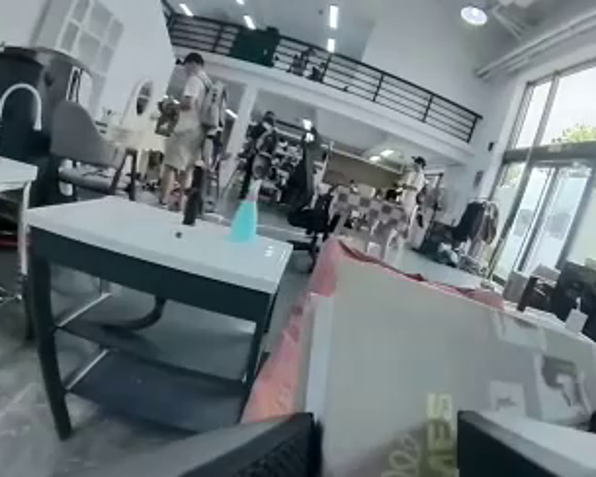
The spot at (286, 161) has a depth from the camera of 6.75 meters.
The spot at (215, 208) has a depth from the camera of 4.19 meters.
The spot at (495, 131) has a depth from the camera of 5.03 meters.
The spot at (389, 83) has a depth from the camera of 5.95 meters.
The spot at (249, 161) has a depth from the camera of 4.82 meters.
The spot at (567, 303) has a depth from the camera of 1.76 meters.
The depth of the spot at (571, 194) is 3.04 meters.
